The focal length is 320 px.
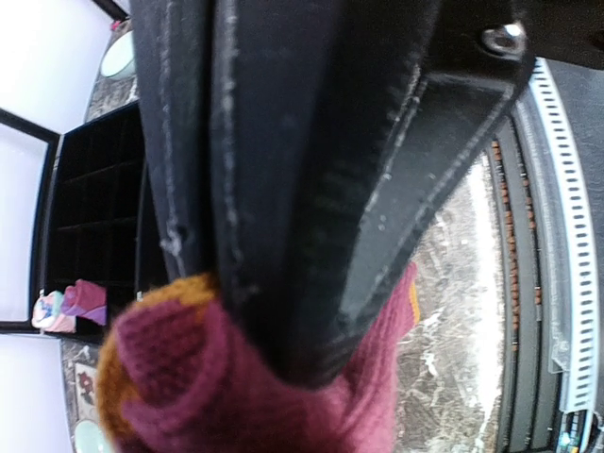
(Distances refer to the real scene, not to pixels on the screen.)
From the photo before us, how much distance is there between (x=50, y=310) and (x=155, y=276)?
197 mm

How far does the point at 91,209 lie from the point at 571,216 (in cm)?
65.3

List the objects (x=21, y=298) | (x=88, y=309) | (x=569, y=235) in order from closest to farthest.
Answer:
(x=569, y=235), (x=88, y=309), (x=21, y=298)

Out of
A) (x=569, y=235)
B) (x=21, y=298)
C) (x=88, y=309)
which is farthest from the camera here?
(x=21, y=298)

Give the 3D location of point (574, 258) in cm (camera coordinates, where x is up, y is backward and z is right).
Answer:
(-3.4, -26.7, 31.4)

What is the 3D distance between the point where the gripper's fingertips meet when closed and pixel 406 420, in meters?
0.285

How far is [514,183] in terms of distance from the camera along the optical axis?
0.307 metres

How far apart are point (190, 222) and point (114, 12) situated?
0.964 metres

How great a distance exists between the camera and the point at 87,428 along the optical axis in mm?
357

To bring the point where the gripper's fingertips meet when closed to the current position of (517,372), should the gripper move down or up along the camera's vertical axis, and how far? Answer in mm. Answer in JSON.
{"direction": "down", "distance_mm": 103}

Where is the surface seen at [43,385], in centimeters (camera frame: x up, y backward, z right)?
(-30.2, -43.9, -47.9)

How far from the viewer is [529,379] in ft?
0.858

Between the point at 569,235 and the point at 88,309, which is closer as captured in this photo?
the point at 569,235

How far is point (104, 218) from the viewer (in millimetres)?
420

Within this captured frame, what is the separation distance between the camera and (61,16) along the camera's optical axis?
0.496 m

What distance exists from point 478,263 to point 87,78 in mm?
834

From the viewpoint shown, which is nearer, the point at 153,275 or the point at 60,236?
the point at 153,275

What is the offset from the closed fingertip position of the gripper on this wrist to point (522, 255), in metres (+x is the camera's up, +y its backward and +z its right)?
(0.024, -0.200, 0.246)

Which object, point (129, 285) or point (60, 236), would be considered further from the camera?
point (60, 236)

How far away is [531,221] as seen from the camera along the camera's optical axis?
29.4 cm

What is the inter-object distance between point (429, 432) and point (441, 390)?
0.053 m

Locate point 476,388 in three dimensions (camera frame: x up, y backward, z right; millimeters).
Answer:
(-173, -281, 196)

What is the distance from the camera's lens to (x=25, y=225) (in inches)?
17.01

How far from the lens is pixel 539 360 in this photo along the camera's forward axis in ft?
0.862

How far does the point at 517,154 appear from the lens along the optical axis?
31.1 cm

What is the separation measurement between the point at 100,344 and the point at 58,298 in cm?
11.2

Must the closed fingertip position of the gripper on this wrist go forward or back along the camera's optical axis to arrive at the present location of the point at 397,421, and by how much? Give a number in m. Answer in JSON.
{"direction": "forward", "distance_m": 0.208}
